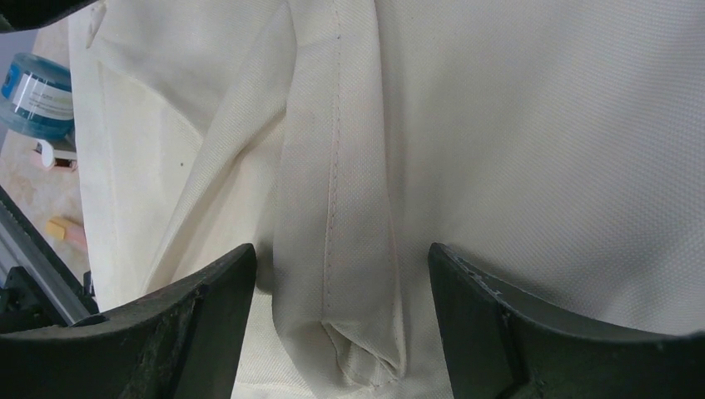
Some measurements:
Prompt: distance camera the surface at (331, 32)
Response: approx. 5.5 inches

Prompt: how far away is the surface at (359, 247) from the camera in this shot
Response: approx. 5.2 inches

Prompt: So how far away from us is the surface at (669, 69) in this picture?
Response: approx. 4.1 inches

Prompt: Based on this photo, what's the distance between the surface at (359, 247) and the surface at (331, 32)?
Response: approx. 3.3 inches

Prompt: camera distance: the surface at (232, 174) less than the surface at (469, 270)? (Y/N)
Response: N

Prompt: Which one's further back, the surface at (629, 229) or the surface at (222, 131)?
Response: the surface at (222, 131)

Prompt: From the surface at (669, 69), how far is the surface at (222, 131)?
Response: approx. 6.1 inches

